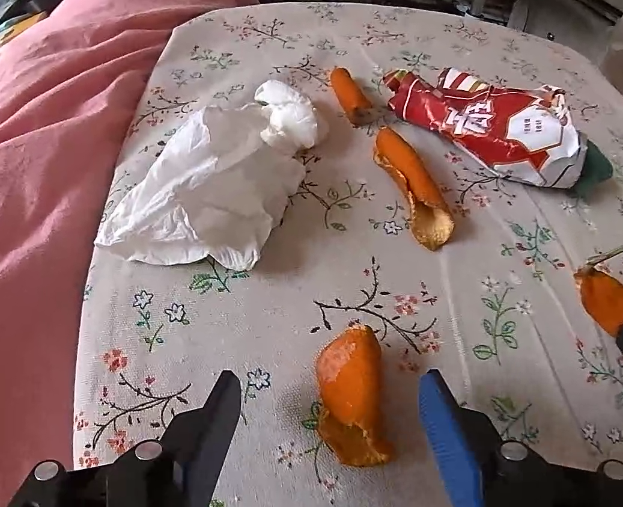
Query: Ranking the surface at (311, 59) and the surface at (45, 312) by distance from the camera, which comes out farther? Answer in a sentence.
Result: Comparing how far the surface at (311, 59) and the surface at (45, 312) are from the camera, the farther is the surface at (311, 59).
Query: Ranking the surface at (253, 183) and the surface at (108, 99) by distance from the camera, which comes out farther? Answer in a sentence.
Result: Comparing how far the surface at (253, 183) and the surface at (108, 99) are from the camera, the farther is the surface at (108, 99).
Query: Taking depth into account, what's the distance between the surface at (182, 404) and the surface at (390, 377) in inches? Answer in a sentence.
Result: The direct distance between the surface at (182, 404) and the surface at (390, 377) works out to 3.2 inches.
